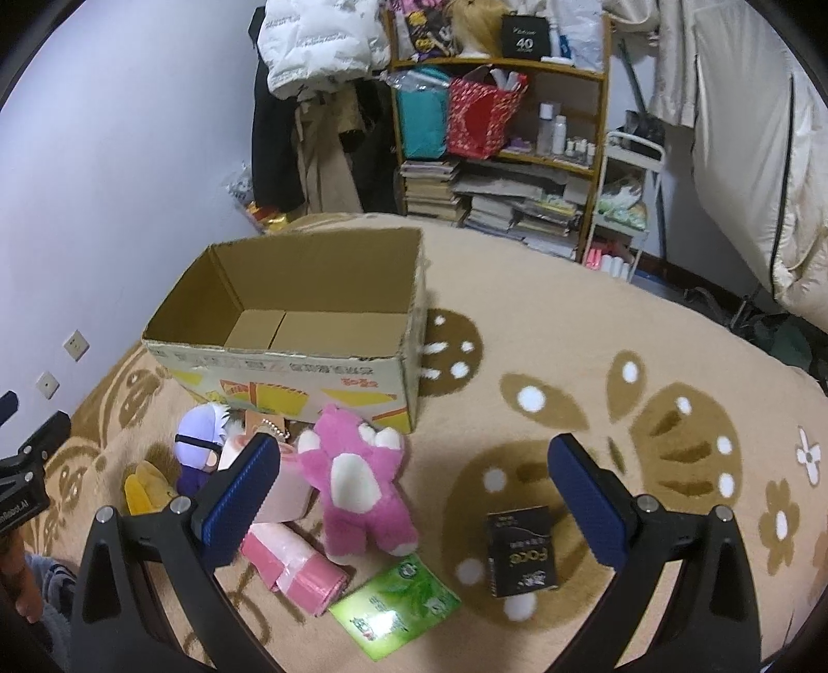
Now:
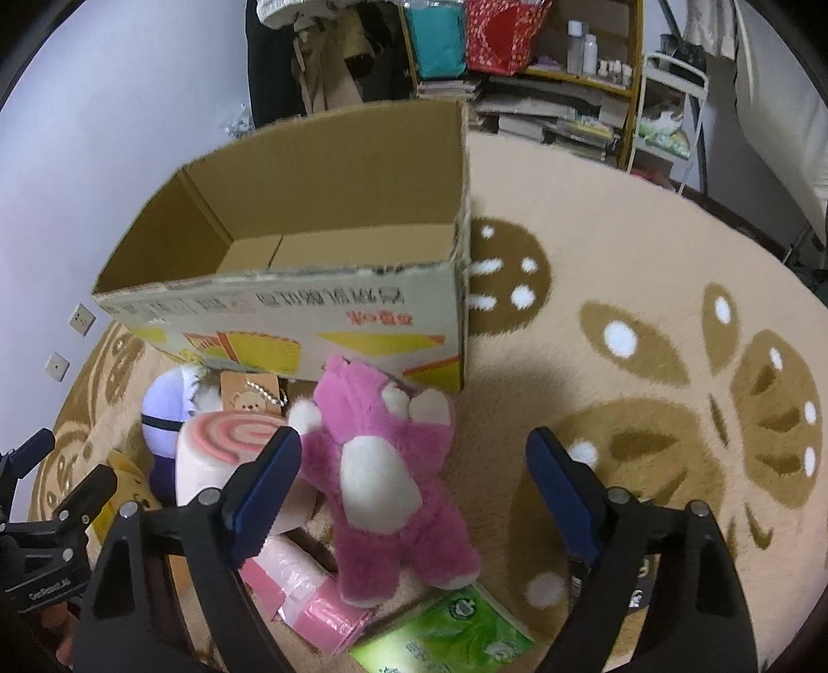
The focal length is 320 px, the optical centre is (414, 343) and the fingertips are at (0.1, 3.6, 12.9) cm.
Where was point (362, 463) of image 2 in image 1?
[344, 470]
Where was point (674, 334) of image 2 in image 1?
[577, 393]
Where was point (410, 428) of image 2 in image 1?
[375, 450]
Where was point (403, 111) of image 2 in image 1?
[379, 235]
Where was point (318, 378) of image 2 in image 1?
[314, 419]
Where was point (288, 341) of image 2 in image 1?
[300, 393]
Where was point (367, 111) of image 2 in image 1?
[354, 230]
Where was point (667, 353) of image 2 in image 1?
[568, 407]
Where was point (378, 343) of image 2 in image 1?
[357, 397]
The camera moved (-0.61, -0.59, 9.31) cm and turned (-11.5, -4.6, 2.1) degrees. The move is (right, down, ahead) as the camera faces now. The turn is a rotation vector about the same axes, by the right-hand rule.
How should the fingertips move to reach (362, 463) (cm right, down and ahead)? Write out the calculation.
In image 1: (344, 470)
Lens distortion: too large to triangulate
Estimated depth: about 12.8 cm
Right of the camera: about -2.2 cm
Down from the camera: about 5.1 cm
Offset = (right, down, depth) - fingertips = (-2.2, 5.1, 12.8) - (0.1, 3.6, 12.9) = (-2.3, 1.5, -0.1) cm
Between the fingers? maybe
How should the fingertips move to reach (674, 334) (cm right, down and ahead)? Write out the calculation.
In image 1: (577, 393)
Lens distortion: too large to triangulate
Estimated depth: about 17.4 cm
Right of the camera: about 18.7 cm
Down from the camera: about -0.7 cm
Offset = (right, down, depth) - fingertips = (18.7, -0.7, 17.4) - (0.1, 3.6, 12.9) = (18.6, -4.3, 4.5) cm
Between the fingers? no
